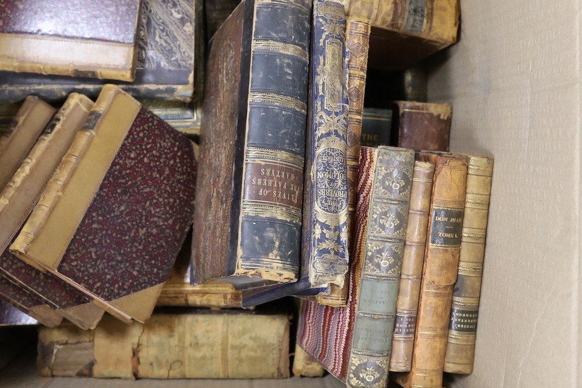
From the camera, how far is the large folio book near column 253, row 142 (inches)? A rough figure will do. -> Around 24 inches.
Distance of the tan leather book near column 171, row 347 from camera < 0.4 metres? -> No.
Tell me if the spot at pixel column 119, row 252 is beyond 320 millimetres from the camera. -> Yes.
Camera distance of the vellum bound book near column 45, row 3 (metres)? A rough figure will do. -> Around 0.71 metres.
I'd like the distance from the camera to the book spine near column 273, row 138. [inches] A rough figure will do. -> Around 24 inches.
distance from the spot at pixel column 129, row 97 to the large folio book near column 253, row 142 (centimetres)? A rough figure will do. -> Around 18 centimetres.
